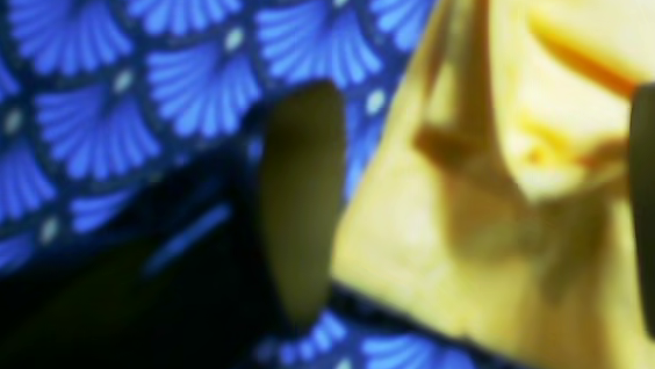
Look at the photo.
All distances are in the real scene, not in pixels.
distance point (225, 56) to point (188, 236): 9.1 cm
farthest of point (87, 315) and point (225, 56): point (225, 56)
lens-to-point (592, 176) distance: 12.5 cm
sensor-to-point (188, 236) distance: 8.1 cm
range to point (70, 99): 17.5 cm
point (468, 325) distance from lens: 13.6 cm
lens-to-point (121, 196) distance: 17.0 cm
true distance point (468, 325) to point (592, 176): 4.2 cm
